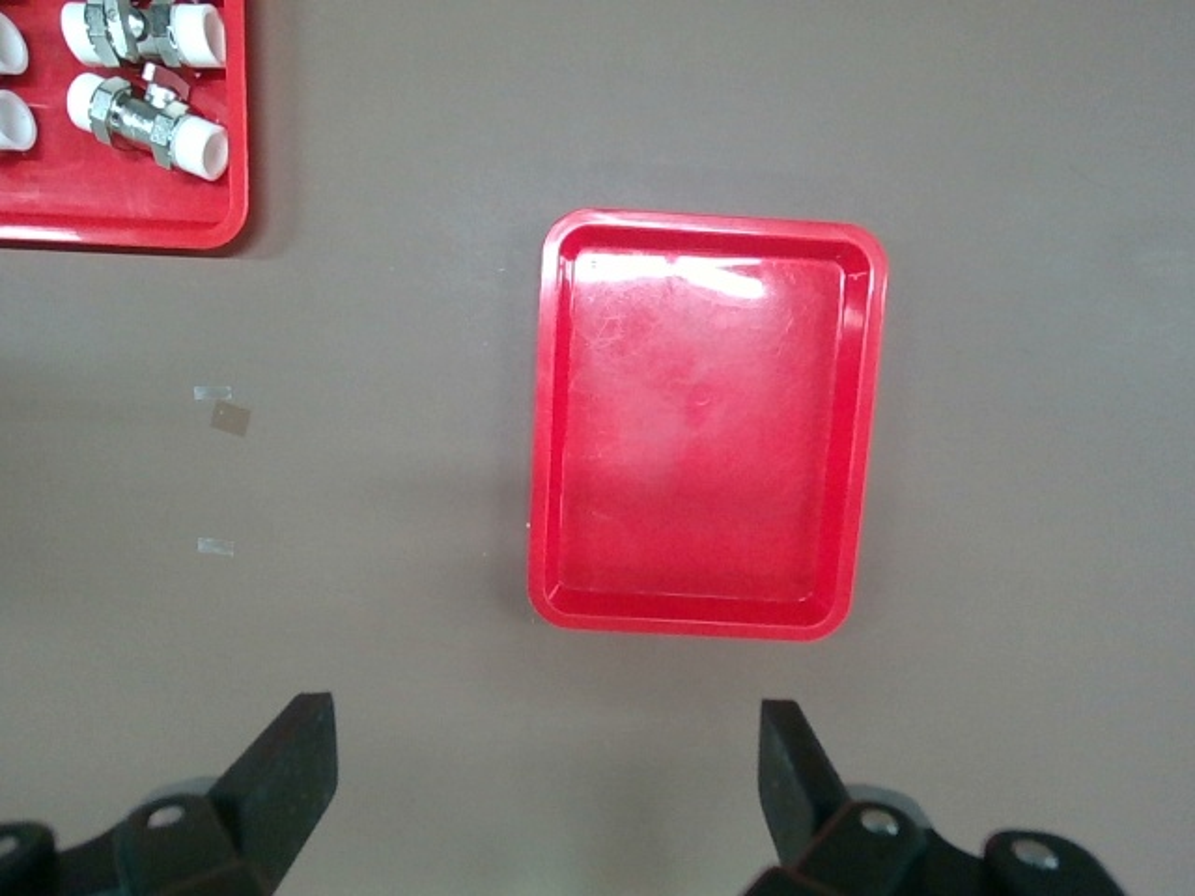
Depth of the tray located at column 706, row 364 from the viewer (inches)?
The tray located at column 706, row 364 sits about 23.0 in away.
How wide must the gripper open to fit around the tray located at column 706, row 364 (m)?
About 0.259 m across.
